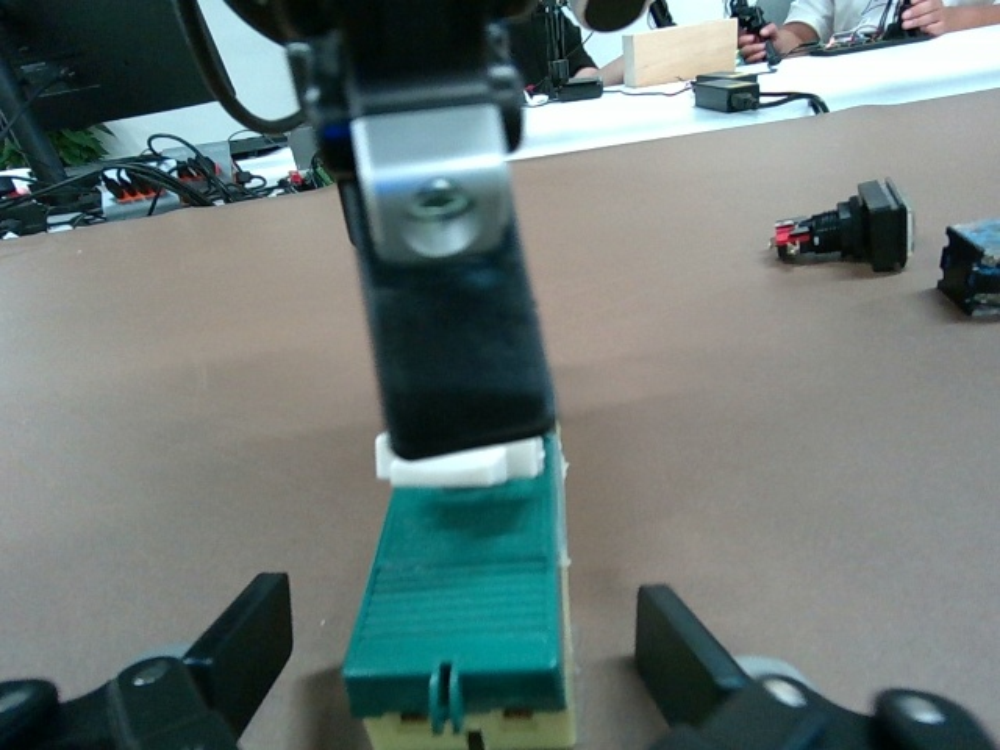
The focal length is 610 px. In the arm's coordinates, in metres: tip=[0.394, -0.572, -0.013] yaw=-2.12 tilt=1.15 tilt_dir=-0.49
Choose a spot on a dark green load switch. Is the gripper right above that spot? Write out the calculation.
Dark green load switch: at (467, 602)
Where the gripper would land: (466, 610)
Gap right in the image ≈ 0.007 m
Gap up in the image ≈ -0.025 m
Image right, in the arm's axes = (cos(yaw), sin(yaw)) = (cos(-2.12), sin(-2.12)) = (-0.522, -0.853)
Image up, in the arm's axes = (-sin(yaw), cos(yaw)) = (0.853, -0.522)
Move = gap right * image right + gap up * image up = 0.007 * (-0.522, -0.853) + (-0.025) * (0.853, -0.522) = (-0.025, 0.007) m
Goal = tip + move = (0.394, -0.572) + (-0.025, 0.007) = (0.369, -0.565) m
Length of the move = sqrt((-0.025)^2 + 0.007^2) = 0.026 m
Lined up (within 0.02 m)? 0.026 >= 0.02, so no
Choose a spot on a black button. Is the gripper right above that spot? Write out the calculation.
Black button: at (852, 230)
Where the gripper would land: (466, 610)
Gap right in the image ≈ 0.196 m
Gap up in the image ≈ 0.195 m
Image right, in the arm's axes = (cos(yaw), sin(yaw)) = (cos(-2.12), sin(-2.12)) = (-0.522, -0.853)
Image up, in the arm's axes = (-sin(yaw), cos(yaw)) = (0.853, -0.522)
Move = gap right * image right + gap up * image up = 0.196 * (-0.522, -0.853) + 0.195 * (0.853, -0.522) = (0.064, -0.269) m
Goal = tip + move = (0.394, -0.572) + (0.064, -0.269) = (0.458, -0.841) m
Length of the move = sqrt(0.064^2 + (-0.269)^2) = 0.277 m
Lined up (within 0.02 m)? 0.277 >= 0.02, so no
